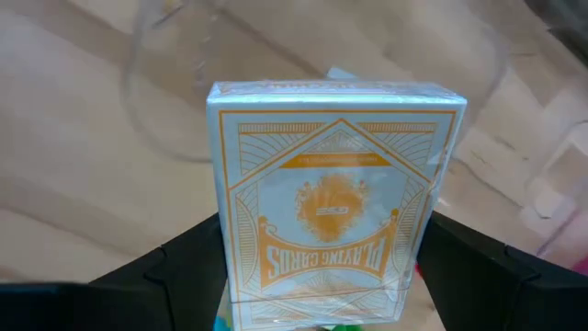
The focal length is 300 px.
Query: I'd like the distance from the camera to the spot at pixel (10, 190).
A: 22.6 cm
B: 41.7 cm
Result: A
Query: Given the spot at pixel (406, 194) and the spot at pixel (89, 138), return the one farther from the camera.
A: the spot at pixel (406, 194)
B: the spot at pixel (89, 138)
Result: B
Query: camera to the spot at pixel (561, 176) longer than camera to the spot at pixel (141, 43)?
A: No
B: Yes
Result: B
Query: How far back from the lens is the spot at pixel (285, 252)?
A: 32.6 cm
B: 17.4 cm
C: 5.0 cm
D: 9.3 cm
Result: D
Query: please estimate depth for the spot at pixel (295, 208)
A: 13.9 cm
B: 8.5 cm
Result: B
